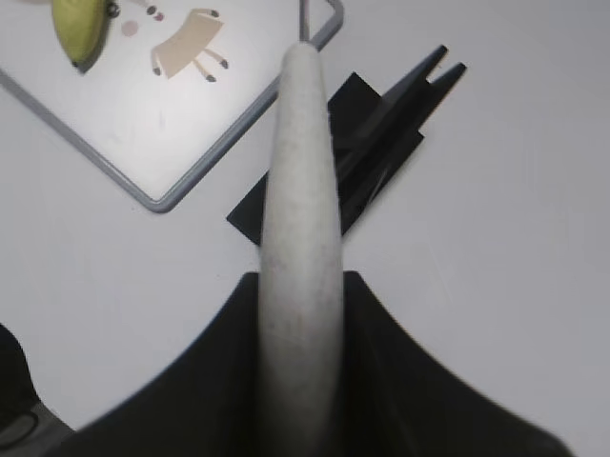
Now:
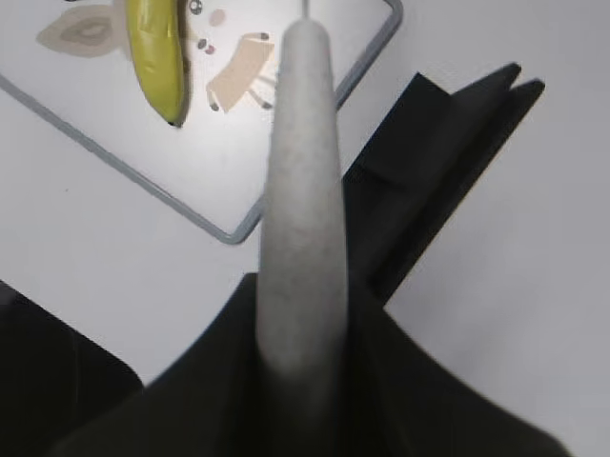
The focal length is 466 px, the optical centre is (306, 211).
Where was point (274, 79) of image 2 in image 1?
[220, 55]
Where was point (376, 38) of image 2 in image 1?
[318, 34]
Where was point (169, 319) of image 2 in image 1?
[73, 287]
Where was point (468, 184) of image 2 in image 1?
[399, 139]
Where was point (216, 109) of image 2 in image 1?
[159, 73]
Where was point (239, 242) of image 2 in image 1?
[164, 210]
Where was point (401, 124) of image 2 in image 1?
[335, 115]
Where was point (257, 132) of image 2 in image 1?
[197, 102]
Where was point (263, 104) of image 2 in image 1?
[207, 76]
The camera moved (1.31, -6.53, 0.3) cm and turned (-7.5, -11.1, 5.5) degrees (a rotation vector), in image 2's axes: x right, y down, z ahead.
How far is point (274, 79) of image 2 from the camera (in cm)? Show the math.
Match in image 1: (220, 55)
Lens distortion: small
Without the rotation = (220, 55) rotated by (7.5, 11.1, -5.5) degrees = (291, -7)
Shift in y = -7 - 79 = -86 px
Pixels from centre = -7 - 211 = -218 px
Depth = (focal length * move down - pixels from centre * move ahead) / shift = (466 * (-6.53) - (-218) * 0.3) / (-86) = (-3042.98 - (-65.4)) / (-86) = -2977.58 / (-86) = 34.6 cm
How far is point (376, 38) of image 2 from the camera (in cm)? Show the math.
Match in image 1: (318, 34)
Lens distortion: small
Without the rotation = (318, 34) rotated by (7.5, 11.1, -5.5) degrees = (392, -50)
Shift in y = -50 - 38 = -88 px
Pixels from centre = -50 - 211 = -261 px
Depth = (focal length * move down - pixels from centre * move ahead) / shift = (466 * (-6.53) - (-261) * 0.3) / (-88) = (-3042.98 - (-78.3)) / (-88) = -2964.68 / (-88) = 33.7 cm
